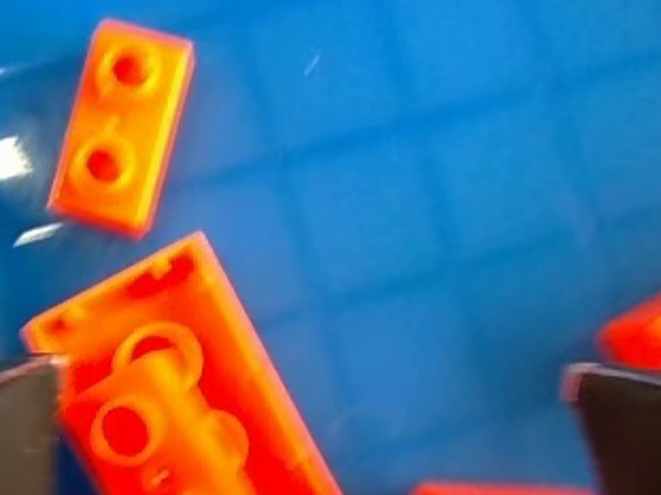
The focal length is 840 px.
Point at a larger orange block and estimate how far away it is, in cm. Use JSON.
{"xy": [134, 75], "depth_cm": 13.8}
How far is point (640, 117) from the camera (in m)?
0.15
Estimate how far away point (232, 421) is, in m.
0.14
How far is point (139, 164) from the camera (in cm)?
13.7
